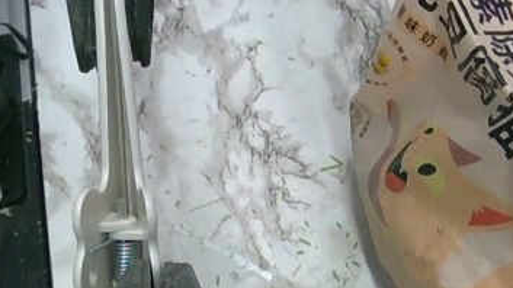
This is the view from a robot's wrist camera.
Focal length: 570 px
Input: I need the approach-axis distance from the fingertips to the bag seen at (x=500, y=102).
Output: I'd say 0.128 m.
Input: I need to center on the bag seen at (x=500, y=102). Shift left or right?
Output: Right!
